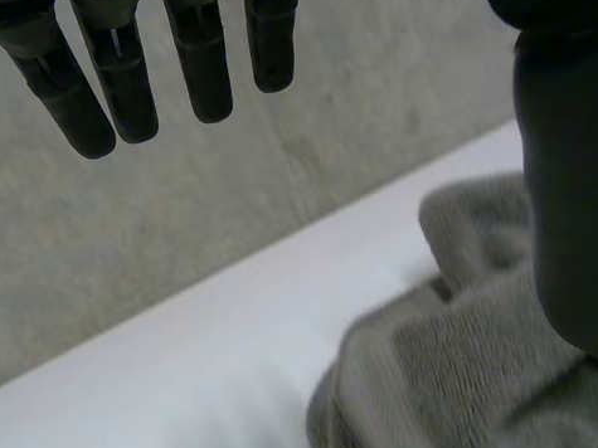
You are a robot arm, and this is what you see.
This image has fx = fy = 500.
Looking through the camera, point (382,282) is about 18.3 inches away.
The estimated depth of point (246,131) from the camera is 26.2 inches.
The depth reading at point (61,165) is 23.3 inches.
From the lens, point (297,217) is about 28.0 inches away.
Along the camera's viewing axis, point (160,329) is 22.4 inches out.
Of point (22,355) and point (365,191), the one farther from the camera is point (365,191).
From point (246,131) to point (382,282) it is 12.0 inches.
